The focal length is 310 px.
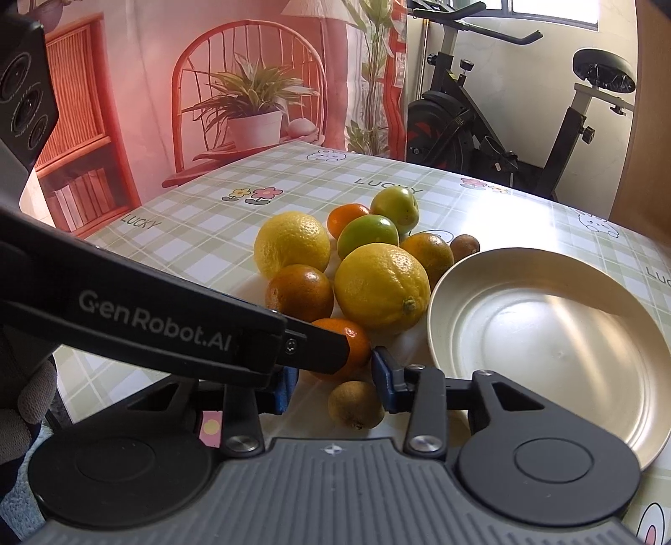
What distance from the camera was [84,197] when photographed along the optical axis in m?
0.487

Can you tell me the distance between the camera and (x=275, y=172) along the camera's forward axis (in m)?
0.464

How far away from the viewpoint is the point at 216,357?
0.221 ft

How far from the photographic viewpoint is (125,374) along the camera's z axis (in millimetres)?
172

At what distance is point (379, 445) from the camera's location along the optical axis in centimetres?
5.5

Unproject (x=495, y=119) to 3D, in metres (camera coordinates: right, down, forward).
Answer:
(0.725, -0.698, 1.126)

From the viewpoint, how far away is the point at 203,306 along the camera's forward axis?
0.200 feet

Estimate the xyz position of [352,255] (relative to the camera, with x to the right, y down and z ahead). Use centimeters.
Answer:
(1.2, -1.3, 18.8)

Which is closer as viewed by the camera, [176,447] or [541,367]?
[176,447]

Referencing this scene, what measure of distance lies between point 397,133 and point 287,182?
0.880 metres

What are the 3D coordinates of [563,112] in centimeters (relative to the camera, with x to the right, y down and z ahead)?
(89.9, -63.8, 84.1)

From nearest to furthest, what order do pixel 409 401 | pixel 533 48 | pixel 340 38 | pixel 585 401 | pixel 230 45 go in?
pixel 409 401
pixel 585 401
pixel 230 45
pixel 340 38
pixel 533 48

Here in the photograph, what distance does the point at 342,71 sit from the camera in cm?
74.9

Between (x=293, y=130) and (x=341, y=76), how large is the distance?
0.782ft

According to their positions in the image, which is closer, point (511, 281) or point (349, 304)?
point (349, 304)

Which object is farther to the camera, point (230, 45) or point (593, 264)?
point (230, 45)

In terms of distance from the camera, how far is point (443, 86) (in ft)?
3.304

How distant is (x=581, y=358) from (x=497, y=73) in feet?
4.511

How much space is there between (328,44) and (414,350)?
2.713 ft

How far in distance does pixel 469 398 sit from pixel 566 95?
1324 millimetres

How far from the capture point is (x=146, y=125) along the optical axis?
1.695ft

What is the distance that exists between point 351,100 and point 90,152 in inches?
28.63

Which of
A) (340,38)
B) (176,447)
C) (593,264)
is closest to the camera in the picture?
(176,447)
